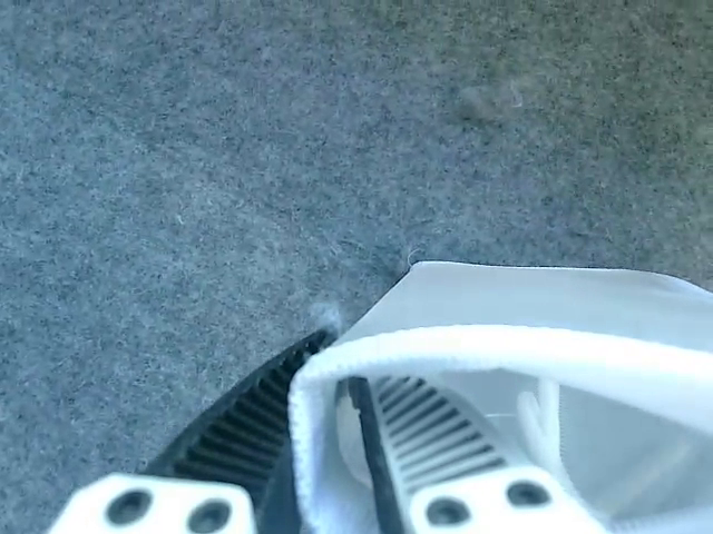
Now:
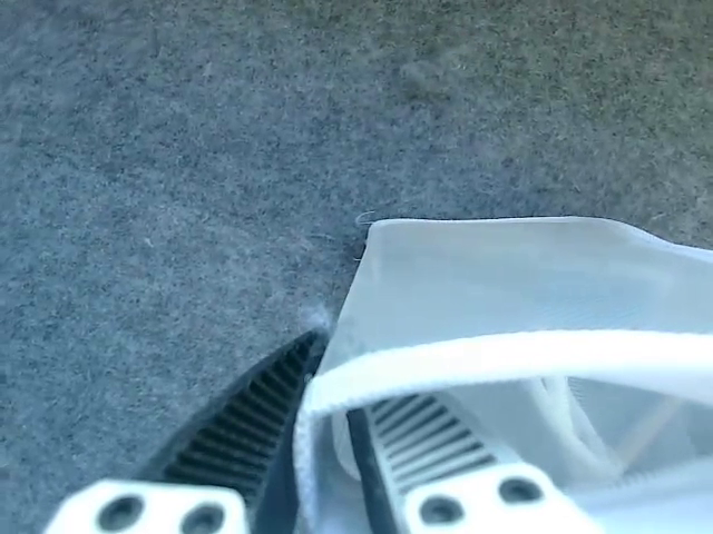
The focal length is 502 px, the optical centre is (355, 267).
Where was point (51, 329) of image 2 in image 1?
[68, 290]
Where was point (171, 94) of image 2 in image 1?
[224, 71]
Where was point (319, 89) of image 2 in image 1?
[374, 94]
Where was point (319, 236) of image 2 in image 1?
[350, 242]
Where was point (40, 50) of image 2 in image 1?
[99, 3]
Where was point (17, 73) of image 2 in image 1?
[71, 21]
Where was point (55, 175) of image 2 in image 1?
[94, 133]
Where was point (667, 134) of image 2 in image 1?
[706, 199]
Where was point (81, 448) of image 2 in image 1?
[81, 414]
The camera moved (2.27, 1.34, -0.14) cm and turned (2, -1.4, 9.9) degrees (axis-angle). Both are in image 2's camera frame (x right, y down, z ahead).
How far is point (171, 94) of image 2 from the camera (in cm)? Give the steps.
In image 1: (224, 71)
Lens distortion: small
Corrected for the turn = (224, 71) rotated by (-2, 1.4, -9.9) degrees = (209, 116)
Disparity in x = 209 - 171 = 38 px
Pixels from centre = 209 - 355 = -146 px
Depth = (focal length * move right - pixels from centre * move ahead) / disparity = (502 * 2.27 - (-146) * (-0.14)) / 38 = (1139.54 - 20.44) / 38 = 1119.1 / 38 = 29.4 cm
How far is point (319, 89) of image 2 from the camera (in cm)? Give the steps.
In image 1: (374, 94)
Lens distortion: small
Corrected for the turn = (374, 94) rotated by (-2, 1.4, -9.9) degrees = (358, 111)
Disparity in x = 358 - 319 = 39 px
Pixels from centre = 358 - 355 = 3 px
Depth = (focal length * move right - pixels from centre * move ahead) / disparity = (502 * 2.27 - 3 * (-0.14)) / 39 = (1139.54 - (-0.42)) / 39 = 1139.96 / 39 = 29.2 cm
